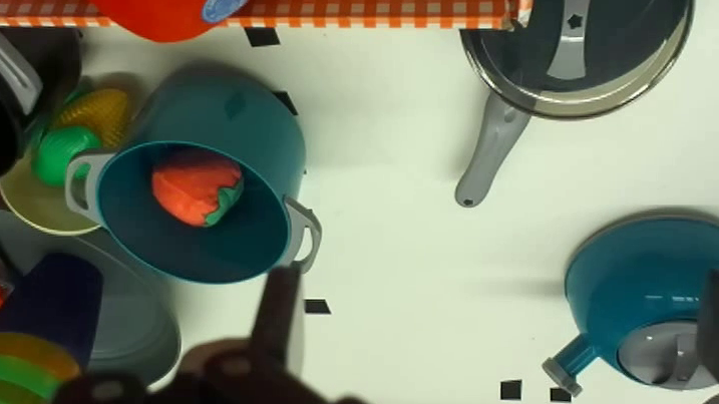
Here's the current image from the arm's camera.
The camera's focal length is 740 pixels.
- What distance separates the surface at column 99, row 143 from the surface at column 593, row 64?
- Just about 0.289 meters.
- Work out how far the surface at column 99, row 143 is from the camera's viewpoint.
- Maybe 0.444 meters.
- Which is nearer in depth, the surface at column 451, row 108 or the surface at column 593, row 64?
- The surface at column 593, row 64 is nearer the lens.
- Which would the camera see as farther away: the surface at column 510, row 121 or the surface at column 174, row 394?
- The surface at column 510, row 121 is further.
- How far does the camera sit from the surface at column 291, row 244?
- 0.425 meters.
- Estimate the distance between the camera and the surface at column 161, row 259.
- Somewhere near 0.460 meters.
